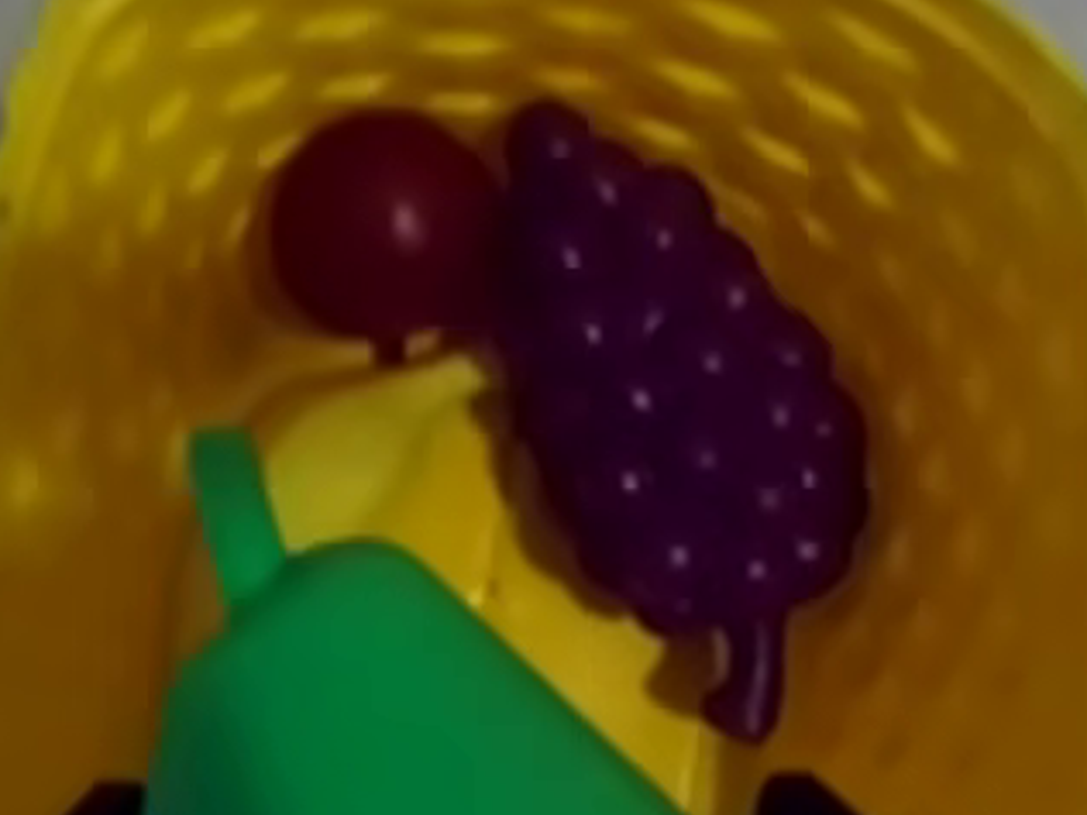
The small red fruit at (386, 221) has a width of 47 millimetres.
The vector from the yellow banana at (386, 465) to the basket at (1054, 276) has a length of 142 millimetres.
